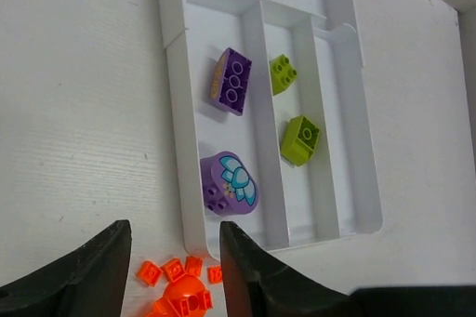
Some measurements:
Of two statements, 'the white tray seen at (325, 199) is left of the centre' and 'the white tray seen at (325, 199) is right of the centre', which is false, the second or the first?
the first

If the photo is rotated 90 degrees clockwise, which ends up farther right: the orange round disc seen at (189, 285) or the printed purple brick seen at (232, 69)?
the printed purple brick

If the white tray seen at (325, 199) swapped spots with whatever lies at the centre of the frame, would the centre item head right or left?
right

